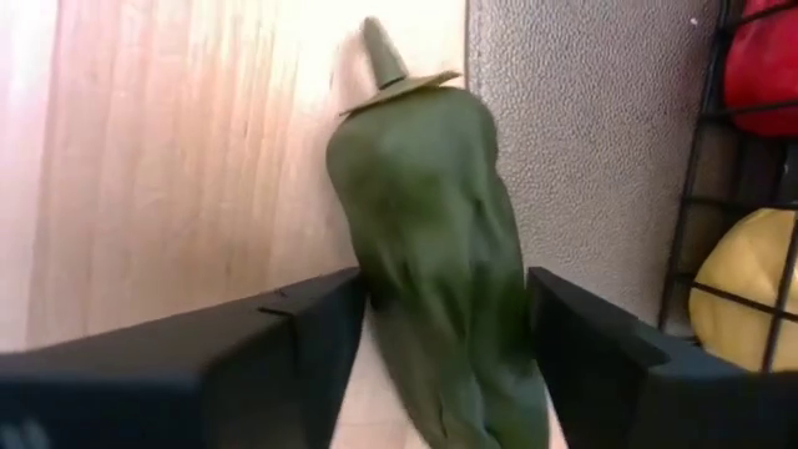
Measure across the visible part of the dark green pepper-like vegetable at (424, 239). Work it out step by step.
Physical size ~ 3.8 cm
Endpoints: (357, 254), (513, 221)
Size in the image = sqrt((513 - 357)**2 + (254 - 221)**2) = 159 px
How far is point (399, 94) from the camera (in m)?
0.09
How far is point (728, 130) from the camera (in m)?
0.14
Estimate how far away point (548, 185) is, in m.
0.12
